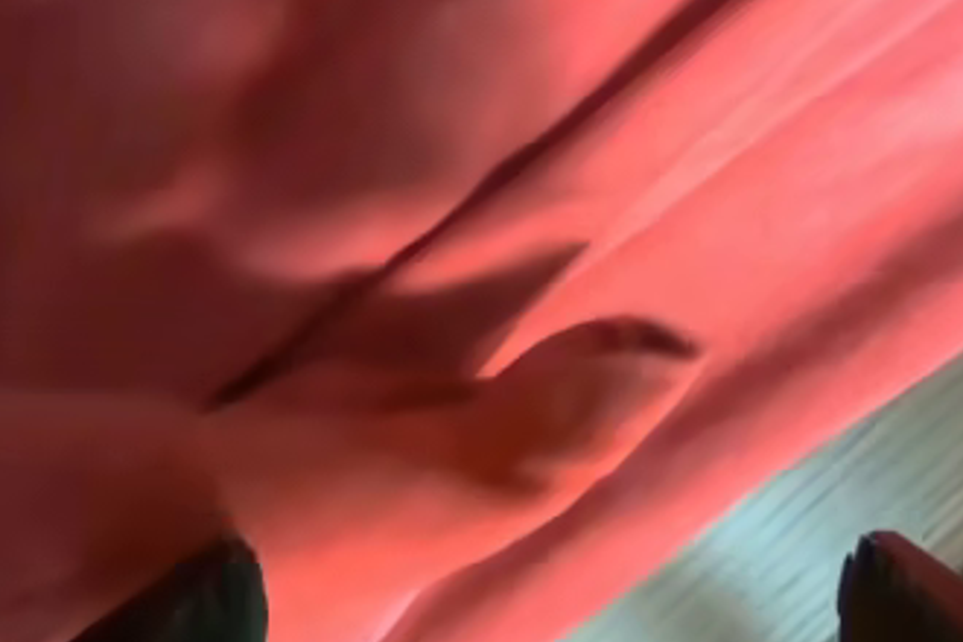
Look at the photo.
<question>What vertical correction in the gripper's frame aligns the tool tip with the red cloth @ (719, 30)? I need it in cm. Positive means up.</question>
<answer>3.9</answer>
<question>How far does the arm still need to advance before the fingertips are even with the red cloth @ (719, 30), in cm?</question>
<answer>7.2</answer>
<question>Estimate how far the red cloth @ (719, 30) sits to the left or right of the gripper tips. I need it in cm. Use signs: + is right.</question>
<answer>2.5</answer>
